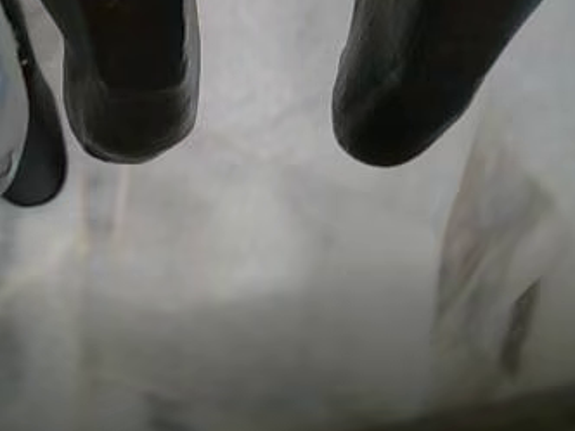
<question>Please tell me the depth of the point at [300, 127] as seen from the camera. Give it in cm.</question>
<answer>62.7 cm or so.</answer>
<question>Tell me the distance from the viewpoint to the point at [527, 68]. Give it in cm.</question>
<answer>About 69.2 cm.</answer>
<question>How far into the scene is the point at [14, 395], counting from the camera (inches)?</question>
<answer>Looks like 22.8 in.</answer>
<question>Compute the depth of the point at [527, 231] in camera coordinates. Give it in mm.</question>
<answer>711 mm.</answer>
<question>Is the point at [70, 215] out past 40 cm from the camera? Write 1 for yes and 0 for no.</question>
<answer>1</answer>
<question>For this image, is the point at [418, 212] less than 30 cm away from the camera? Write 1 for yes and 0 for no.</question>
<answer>0</answer>
